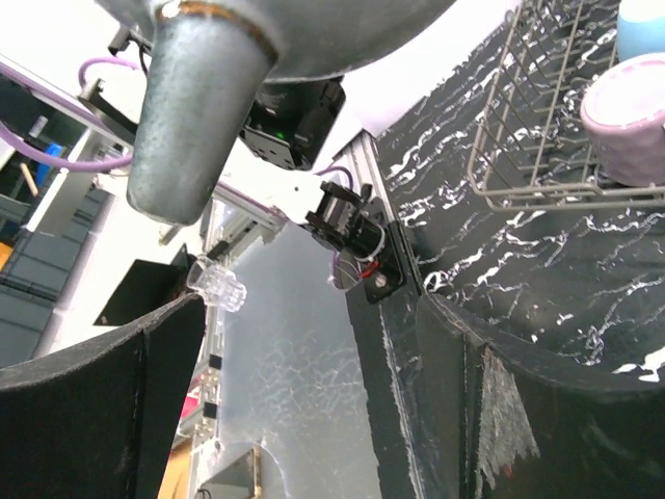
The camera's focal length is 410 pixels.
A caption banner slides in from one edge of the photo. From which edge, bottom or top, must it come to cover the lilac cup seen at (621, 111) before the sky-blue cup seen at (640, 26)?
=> bottom
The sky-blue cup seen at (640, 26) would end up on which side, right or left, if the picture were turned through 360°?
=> right
